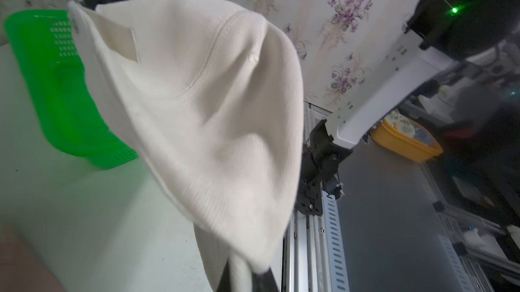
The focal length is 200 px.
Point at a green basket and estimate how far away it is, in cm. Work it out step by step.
Position in the image: (38, 30)
Opposite edges: (25, 11), (102, 168)
Size in pixels = sqrt((102 - 25)^2 + (168 - 11)^2) = 175 px
Physical size: about 33.7 cm
Depth = focal length * physical size / size in pixels = 200 * 33.7 / 175 = 38.5 cm
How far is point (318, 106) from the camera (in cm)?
76.0
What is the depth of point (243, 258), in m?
0.073
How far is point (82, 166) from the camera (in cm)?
35.7
